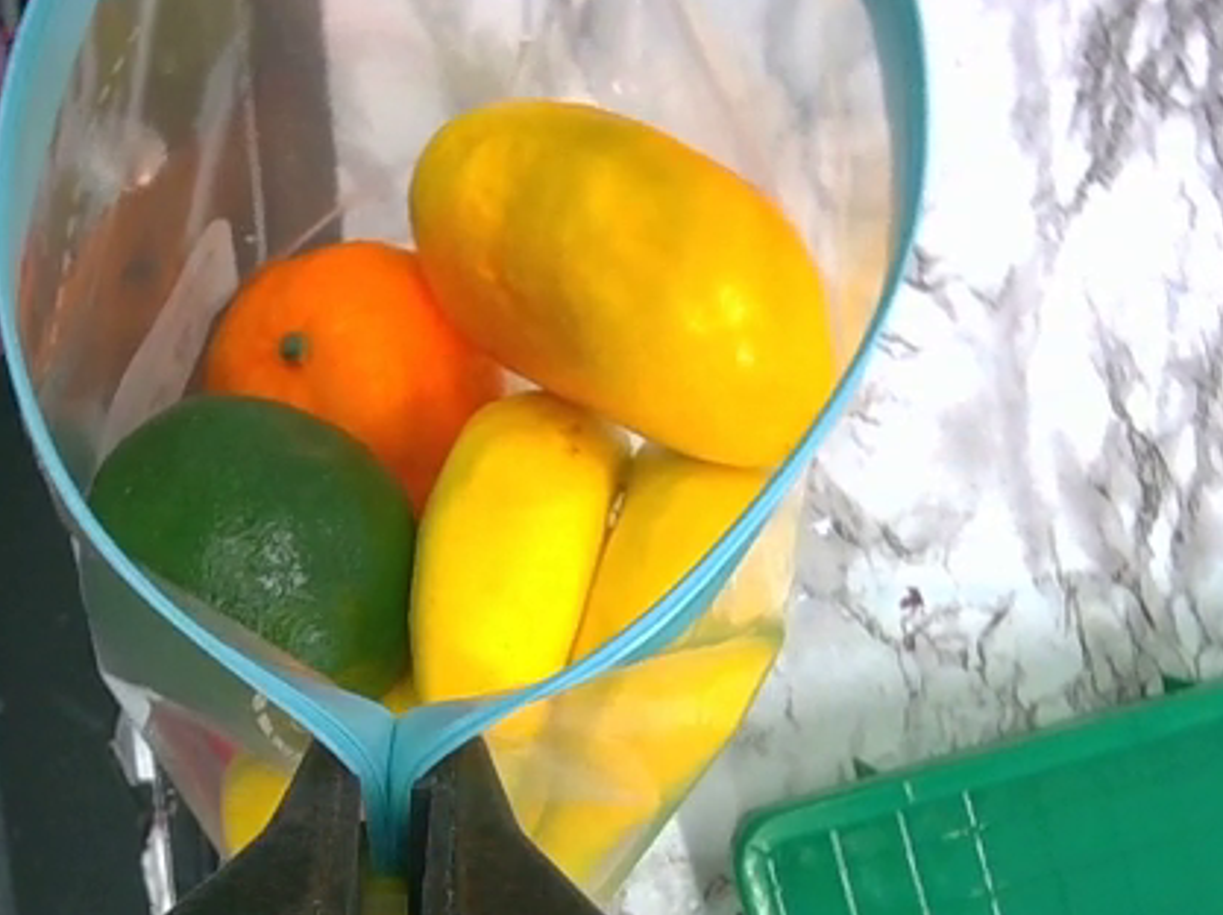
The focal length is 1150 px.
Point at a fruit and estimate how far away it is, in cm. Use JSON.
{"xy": [620, 268], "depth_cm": 20.3}
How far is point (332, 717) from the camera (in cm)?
12.9
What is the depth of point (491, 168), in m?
0.228
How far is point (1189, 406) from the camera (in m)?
0.446
